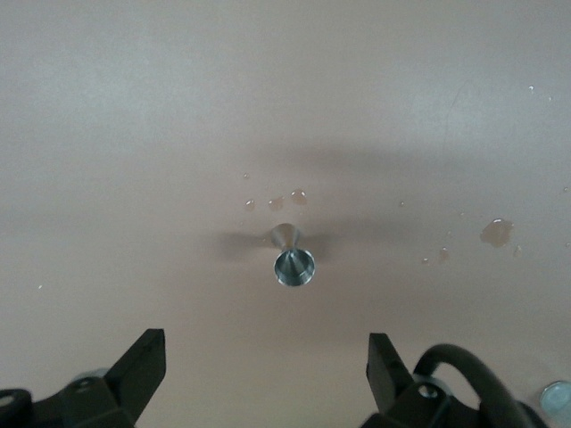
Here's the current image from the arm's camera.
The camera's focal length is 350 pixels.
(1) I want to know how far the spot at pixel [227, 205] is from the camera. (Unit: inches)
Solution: Approx. 19 in.
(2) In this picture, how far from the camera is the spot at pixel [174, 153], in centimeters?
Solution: Approx. 46 cm.
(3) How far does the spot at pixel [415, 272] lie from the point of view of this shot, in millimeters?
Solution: Approx. 553 mm.
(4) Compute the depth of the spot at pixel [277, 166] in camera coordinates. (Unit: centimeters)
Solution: Approx. 48 cm.
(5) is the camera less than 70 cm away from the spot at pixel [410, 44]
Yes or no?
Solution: Yes.
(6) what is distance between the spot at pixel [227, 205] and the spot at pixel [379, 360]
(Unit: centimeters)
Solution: Approx. 38 cm.
